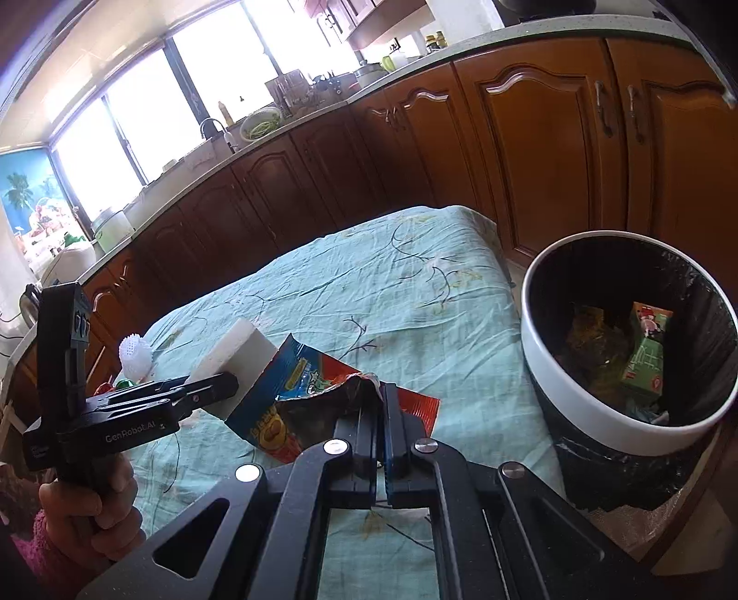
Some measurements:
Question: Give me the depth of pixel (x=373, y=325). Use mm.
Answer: 273 millimetres.

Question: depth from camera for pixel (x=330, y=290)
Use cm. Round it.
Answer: 35 centimetres.

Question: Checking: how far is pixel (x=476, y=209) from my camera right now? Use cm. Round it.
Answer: 93 centimetres.

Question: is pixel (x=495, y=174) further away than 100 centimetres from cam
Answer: No.

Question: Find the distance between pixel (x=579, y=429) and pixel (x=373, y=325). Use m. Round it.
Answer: 0.20 metres.

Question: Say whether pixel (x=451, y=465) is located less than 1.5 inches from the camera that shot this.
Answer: No.

